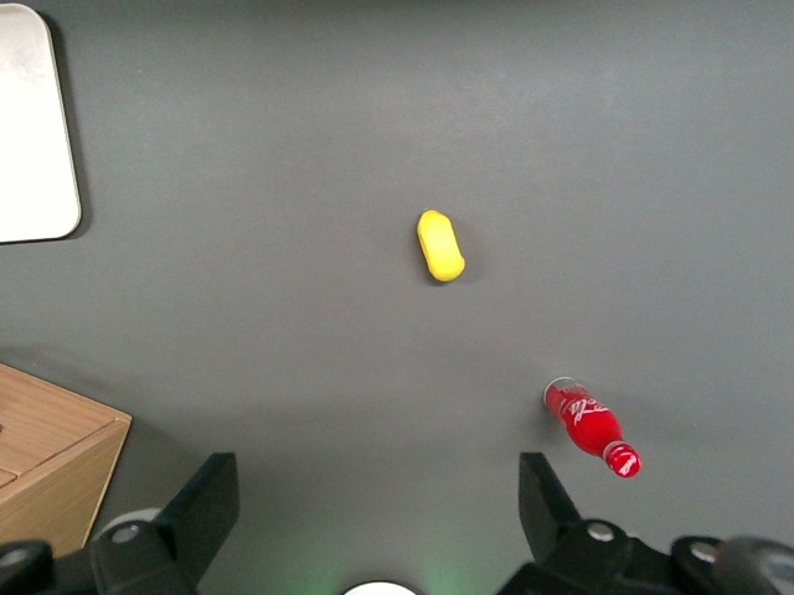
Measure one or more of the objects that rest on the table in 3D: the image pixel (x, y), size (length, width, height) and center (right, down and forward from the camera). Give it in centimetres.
red soda bottle: [587, 422]; [4.7, 3.2, 19.4]; [20.4, 13.2, 52.1] cm
yellow oblong object: [437, 238]; [8.2, 4.1, 5.1]; [4.9, -6.1, 56.5] cm

